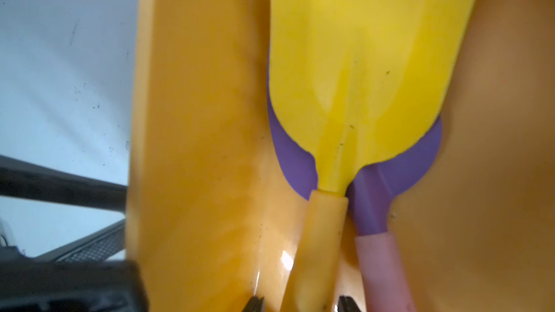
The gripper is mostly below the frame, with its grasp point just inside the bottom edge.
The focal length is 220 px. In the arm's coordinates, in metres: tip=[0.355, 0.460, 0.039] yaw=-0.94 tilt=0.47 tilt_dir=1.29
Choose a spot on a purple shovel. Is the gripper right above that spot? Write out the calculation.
Purple shovel: pixel (384, 179)
Going straight down, the gripper lands at: (295, 309)
Gap right in the image: about 0.034 m
Gap up in the image: about 0.052 m
Image right, in the arm's axes = (cos(yaw), sin(yaw)) = (cos(-0.94), sin(-0.94)) = (0.590, -0.808)
Image up, in the arm's axes = (-sin(yaw), cos(yaw)) = (0.808, 0.590)
Move = gap right * image right + gap up * image up = 0.034 * (0.590, -0.808) + 0.052 * (0.808, 0.590) = (0.062, 0.003) m
New position = tip + move = (0.355, 0.460) + (0.062, 0.003) = (0.417, 0.463) m
Distance to move = sqrt(0.062^2 + 0.003^2) = 0.062 m
Lined up (within 0.02 m)? 0.062 >= 0.02, so no
